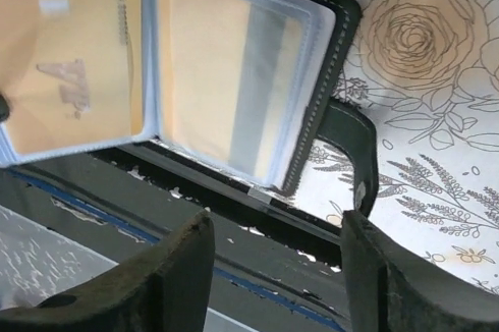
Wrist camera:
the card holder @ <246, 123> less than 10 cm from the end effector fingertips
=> yes
